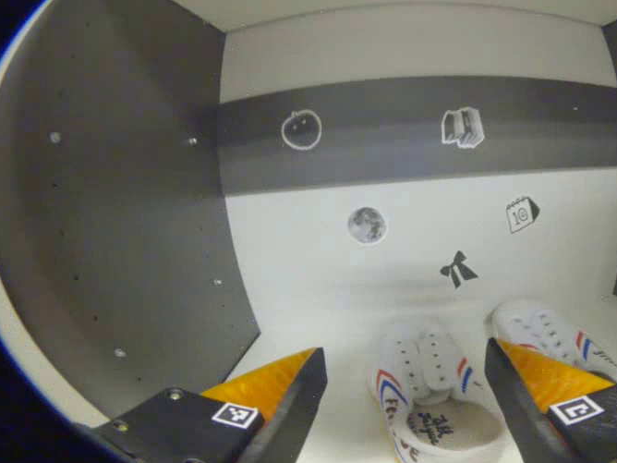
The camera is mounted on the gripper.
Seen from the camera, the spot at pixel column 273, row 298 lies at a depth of 37.1 cm.
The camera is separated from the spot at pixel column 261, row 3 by 24.2 cm.
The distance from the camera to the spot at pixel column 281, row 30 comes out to 26.9 cm.
